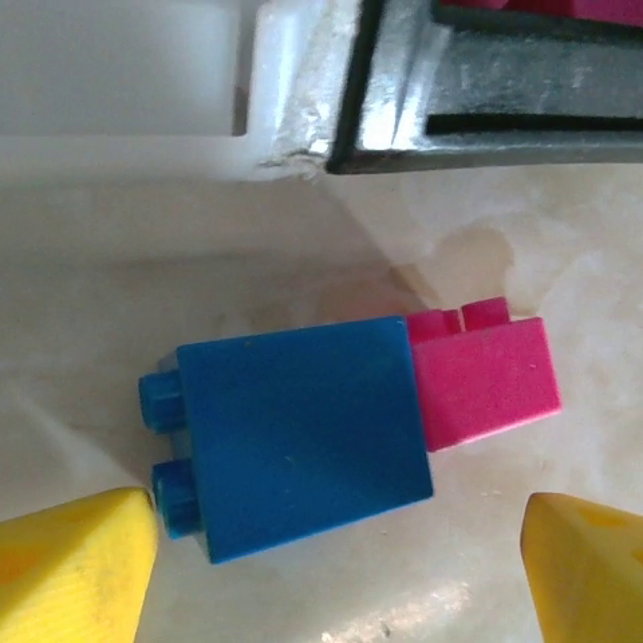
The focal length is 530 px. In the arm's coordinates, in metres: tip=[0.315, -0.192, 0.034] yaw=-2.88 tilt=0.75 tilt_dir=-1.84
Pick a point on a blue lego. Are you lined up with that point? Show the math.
Blue lego: at (294, 427)
Going straight down, the gripper lands at: (338, 518)
Offset right in the picture ≈ -0.013 m
Offset up in the picture ≈ 0.016 m
Picture right, in the arm's axes = (cos(yaw), sin(yaw)) = (cos(-2.88), sin(-2.88)) = (-0.966, -0.259)
Picture up, in the arm's axes = (-sin(yaw), cos(yaw)) = (0.259, -0.966)
Move = offset right * picture right + offset up * picture up = -0.013 * (-0.966, -0.259) + 0.016 * (0.259, -0.966) = (0.017, -0.012) m
New position = tip + move = (0.315, -0.192) + (0.017, -0.012) = (0.332, -0.204) m
Length of the move = sqrt(0.017^2 + (-0.012)^2) = 0.021 m
Lined up (within 0.02 m)? 0.021 >= 0.02, so no
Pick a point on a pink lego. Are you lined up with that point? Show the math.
Pink lego: at (486, 381)
Going straight down, the gripper lands at: (338, 518)
Offset right in the picture ≈ 0.023 m
Offset up in the picture ≈ 0.025 m
Picture right, in the arm's axes = (cos(yaw), sin(yaw)) = (cos(-2.88), sin(-2.88)) = (-0.966, -0.259)
Picture up, in the arm's axes = (-sin(yaw), cos(yaw)) = (0.259, -0.966)
Move = offset right * picture right + offset up * picture up = 0.023 * (-0.966, -0.259) + 0.025 * (0.259, -0.966) = (-0.016, -0.030) m
New position = tip + move = (0.315, -0.192) + (-0.016, -0.030) = (0.299, -0.222) m
Length of the move = sqrt((-0.016)^2 + (-0.030)^2) = 0.034 m
Lined up (within 0.02 m)? 0.034 >= 0.02, so no
